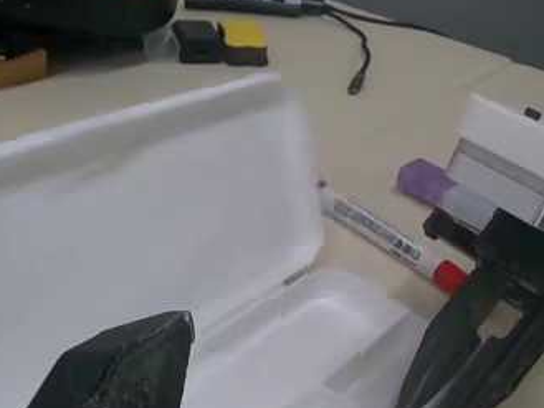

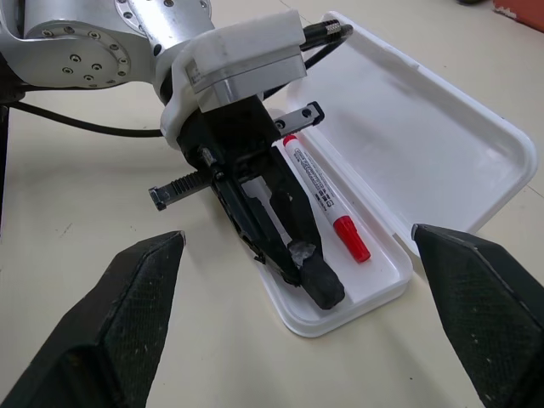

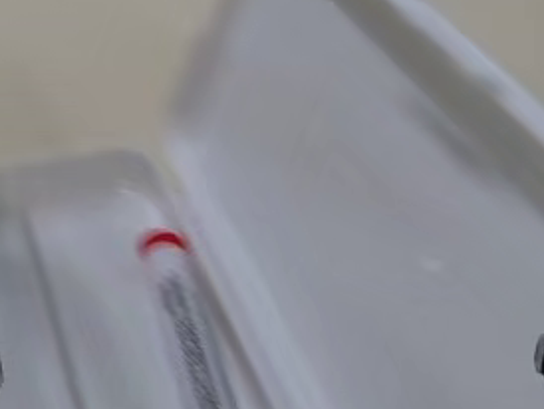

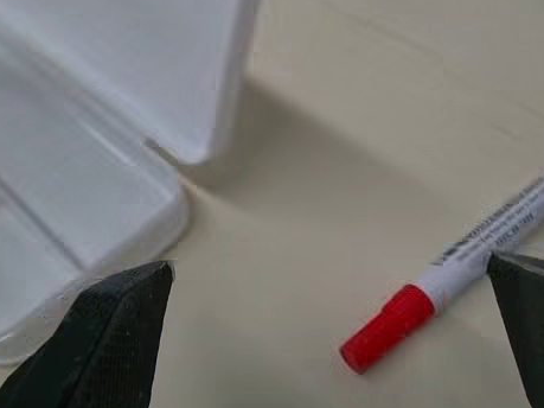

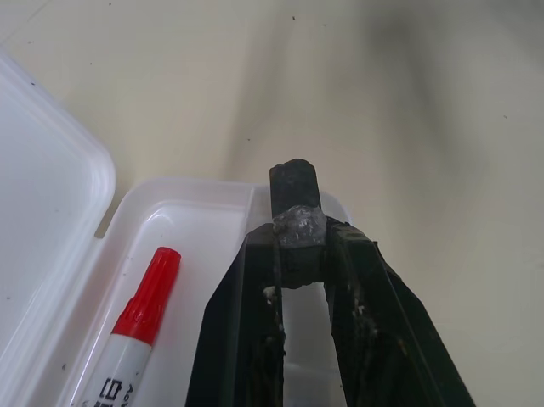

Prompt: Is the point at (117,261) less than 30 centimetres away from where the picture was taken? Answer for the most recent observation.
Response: yes

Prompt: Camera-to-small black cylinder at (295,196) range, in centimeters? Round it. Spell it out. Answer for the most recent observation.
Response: ten centimetres

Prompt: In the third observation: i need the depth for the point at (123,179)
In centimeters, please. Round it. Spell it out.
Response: twenty-seven centimetres

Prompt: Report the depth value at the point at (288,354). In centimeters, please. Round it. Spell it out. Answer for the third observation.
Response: twenty centimetres

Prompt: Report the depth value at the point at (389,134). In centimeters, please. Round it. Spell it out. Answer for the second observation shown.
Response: twenty-three centimetres

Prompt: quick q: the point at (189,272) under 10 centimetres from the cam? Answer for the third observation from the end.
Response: no

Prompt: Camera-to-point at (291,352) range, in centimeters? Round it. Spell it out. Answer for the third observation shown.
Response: twenty centimetres

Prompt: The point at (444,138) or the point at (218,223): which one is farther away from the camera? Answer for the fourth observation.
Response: the point at (444,138)

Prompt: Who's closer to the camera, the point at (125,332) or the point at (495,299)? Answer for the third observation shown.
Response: the point at (495,299)

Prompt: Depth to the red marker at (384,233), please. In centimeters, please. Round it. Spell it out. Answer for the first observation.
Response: thirty-five centimetres

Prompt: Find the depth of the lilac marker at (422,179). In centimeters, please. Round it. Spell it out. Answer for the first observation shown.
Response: thirty-nine centimetres

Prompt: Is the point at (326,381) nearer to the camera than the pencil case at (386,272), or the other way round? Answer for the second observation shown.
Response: the point at (326,381)

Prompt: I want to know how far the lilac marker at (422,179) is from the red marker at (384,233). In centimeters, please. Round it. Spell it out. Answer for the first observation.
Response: six centimetres

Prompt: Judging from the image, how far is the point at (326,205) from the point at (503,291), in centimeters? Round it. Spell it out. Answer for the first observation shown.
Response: sixteen centimetres

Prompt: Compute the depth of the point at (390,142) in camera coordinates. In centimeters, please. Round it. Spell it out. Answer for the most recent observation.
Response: sixteen centimetres

